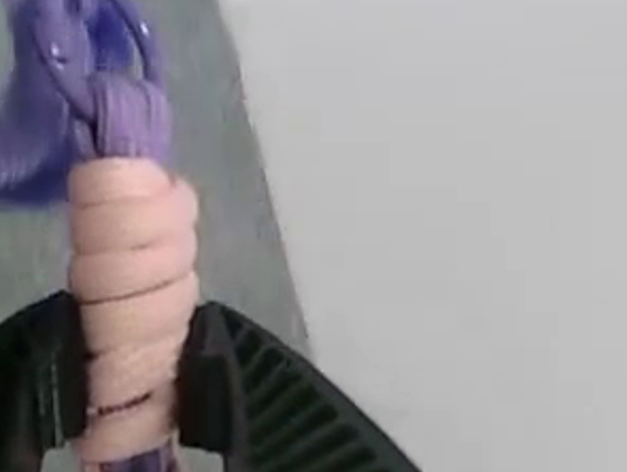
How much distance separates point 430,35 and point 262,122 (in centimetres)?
11.8

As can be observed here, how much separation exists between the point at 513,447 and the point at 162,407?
558 millimetres

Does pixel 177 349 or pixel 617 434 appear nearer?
pixel 177 349

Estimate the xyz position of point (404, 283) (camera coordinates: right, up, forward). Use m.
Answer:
(0.056, -0.029, 0.625)

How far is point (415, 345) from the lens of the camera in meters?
0.643

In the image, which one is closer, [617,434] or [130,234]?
[130,234]

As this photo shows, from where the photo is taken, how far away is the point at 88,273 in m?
0.121

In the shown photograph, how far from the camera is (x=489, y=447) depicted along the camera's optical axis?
0.658 m

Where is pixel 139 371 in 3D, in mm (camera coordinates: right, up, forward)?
(-22, -17, 119)

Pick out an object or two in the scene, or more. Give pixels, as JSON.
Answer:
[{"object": "slider", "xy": [81, 41]}]

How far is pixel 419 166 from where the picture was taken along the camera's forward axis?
57.1 cm

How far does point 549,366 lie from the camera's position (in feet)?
2.008

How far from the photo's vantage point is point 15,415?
0.105m

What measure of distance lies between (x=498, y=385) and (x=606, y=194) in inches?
5.98

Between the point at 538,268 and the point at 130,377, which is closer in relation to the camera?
the point at 130,377

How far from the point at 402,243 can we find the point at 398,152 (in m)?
0.067

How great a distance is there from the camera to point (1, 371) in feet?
0.363

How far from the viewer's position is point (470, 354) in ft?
2.072
